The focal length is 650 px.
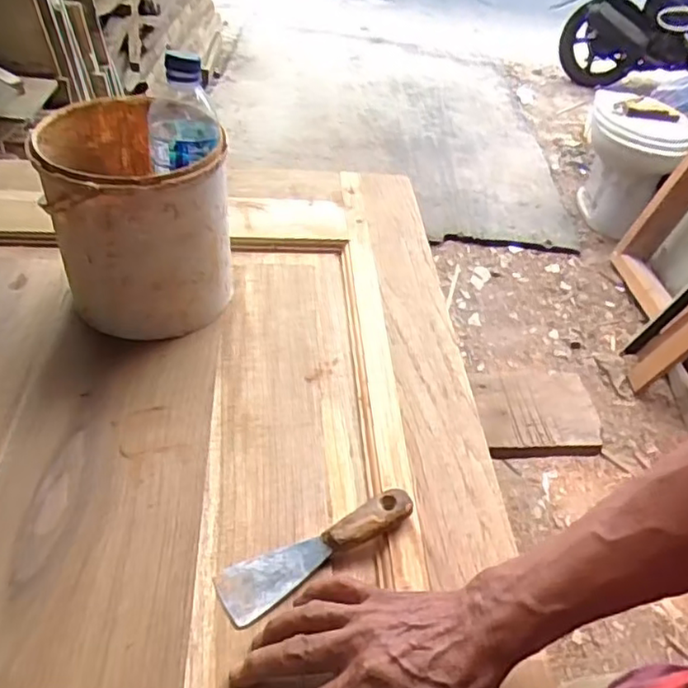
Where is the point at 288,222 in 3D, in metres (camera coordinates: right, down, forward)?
(-0.073, -0.159, 0.843)

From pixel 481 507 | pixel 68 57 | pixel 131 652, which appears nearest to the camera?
pixel 131 652

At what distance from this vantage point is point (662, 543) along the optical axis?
0.37m

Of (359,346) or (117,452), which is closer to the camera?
(117,452)

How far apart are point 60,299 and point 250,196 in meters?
0.30

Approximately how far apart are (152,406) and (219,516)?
0.14 metres

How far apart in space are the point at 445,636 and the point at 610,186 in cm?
216.6

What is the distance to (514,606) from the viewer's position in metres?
0.40

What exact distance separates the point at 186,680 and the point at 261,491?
0.509 ft

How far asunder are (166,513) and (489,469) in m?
0.28

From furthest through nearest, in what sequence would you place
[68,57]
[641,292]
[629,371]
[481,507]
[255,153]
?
[255,153] > [641,292] > [629,371] > [68,57] > [481,507]

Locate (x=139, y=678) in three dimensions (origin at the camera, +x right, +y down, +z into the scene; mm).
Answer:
(-139, 228, 440)

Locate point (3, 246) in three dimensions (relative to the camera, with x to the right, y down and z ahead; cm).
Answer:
(-40.8, -11.7, 77.6)

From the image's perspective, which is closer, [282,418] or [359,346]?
[282,418]

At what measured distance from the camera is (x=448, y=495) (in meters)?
0.56

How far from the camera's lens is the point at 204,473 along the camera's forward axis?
1.847ft

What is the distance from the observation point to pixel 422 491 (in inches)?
21.93

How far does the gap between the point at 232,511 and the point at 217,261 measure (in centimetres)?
26.3

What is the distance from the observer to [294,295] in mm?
752

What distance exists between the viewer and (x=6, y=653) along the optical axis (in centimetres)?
44.6

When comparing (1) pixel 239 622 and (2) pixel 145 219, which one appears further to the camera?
(2) pixel 145 219

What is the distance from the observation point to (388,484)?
1.831 feet

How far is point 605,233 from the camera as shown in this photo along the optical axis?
2350 mm
